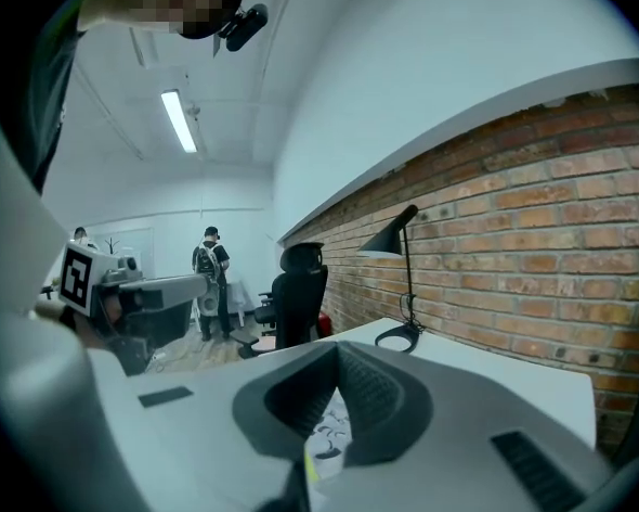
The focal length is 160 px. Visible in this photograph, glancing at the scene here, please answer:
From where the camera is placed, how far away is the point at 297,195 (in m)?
1.627

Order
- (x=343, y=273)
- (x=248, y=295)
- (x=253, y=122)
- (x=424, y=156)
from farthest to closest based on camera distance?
(x=248, y=295) → (x=253, y=122) → (x=343, y=273) → (x=424, y=156)

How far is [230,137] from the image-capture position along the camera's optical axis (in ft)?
7.727

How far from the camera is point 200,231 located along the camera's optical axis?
2862 mm

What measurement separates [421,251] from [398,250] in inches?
8.28

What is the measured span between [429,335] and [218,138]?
3736mm

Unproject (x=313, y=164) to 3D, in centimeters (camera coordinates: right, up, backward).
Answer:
(-5.6, 71.4, -118.1)

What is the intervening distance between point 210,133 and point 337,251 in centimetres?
301.5

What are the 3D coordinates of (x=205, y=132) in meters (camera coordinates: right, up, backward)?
(-1.967, 2.047, -2.094)

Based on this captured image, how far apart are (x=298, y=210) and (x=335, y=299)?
94.2 centimetres

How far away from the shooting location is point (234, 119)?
1.970 meters

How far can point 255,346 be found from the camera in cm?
104.3

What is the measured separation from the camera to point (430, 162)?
18.96 inches

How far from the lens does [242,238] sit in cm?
314.0

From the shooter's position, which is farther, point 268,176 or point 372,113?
point 268,176

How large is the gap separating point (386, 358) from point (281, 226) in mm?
2650

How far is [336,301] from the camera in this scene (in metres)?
1.287

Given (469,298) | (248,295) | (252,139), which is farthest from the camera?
(248,295)

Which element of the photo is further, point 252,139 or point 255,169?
point 255,169

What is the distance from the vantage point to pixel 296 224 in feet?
5.629

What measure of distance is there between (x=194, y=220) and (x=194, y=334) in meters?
2.084

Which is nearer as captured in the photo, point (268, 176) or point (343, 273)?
point (343, 273)

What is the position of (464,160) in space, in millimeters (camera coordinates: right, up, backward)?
(459, 316, -364)
